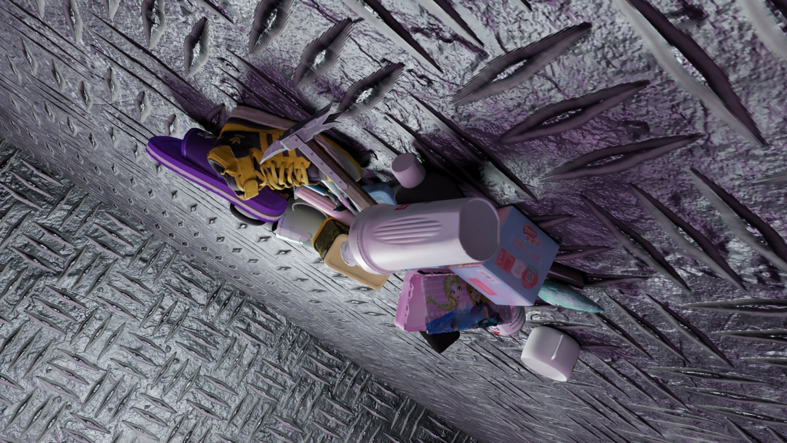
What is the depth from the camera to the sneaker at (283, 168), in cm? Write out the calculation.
Edge pixels: (226, 119), (358, 180)
Actual size across the view ≈ 21.5 cm
Size in pixels = sqrt((358 - 226)^2 + (180 - 119)^2) = 145 px
Focal length ≈ 560 px
Distance from the camera = focal length * actual size / size in pixels = 560 * 21.5 / 145 = 83.0 cm
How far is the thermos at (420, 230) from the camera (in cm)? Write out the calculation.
Edge pixels: (342, 246), (500, 234)
Actual size across the view ≈ 19.6 cm
Size in pixels = sqrt((500 - 342)^2 + (246 - 234)^2) = 158 px
Distance from the camera = focal length * actual size / size in pixels = 560 * 19.6 / 158 = 69.5 cm
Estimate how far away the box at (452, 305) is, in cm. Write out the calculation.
Edge pixels: (396, 308), (524, 310)
Actual size across the view ≈ 18.1 cm
Size in pixels = sqrt((524 - 396)^2 + (310 - 308)^2) = 128 px
Distance from the camera = focal length * actual size / size in pixels = 560 * 18.1 / 128 = 79.2 cm
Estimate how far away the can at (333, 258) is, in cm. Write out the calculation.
Edge pixels: (323, 221), (380, 289)
Actual size across the view ≈ 16.1 cm
Size in pixels = sqrt((380 - 323)^2 + (289 - 221)^2) = 89 px
Distance from the camera = focal length * actual size / size in pixels = 560 * 16.1 / 89 = 101.3 cm
